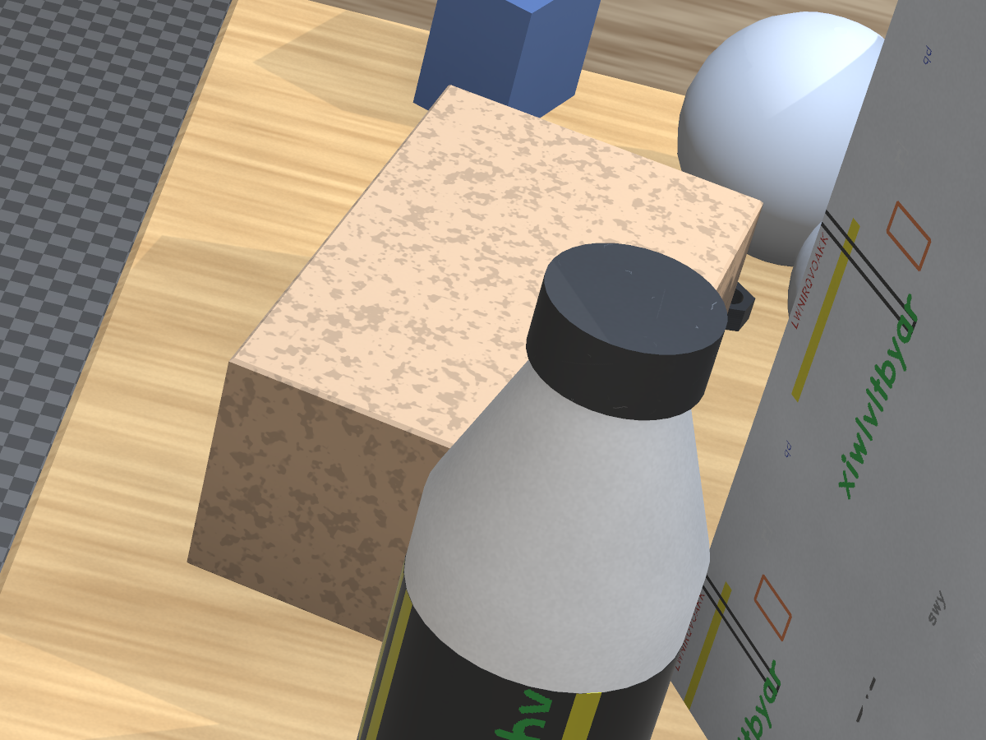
Between the spot at x=790, y=196 and the bottle located at x=563, y=522, the one that comes first in depth is the bottle located at x=563, y=522.
The scene depth at the spot at x=482, y=134 is 68.6 cm.
The depth of the spot at x=140, y=175 is 226.7 cm.
From the lens, the spot at x=934, y=138 is about 52.6 cm away.
When the spot at x=266, y=143 and the spot at x=607, y=524 are compared by distance to the camera, the closer is the spot at x=607, y=524.
From the lens, the spot at x=405, y=43 is about 82.7 cm away.
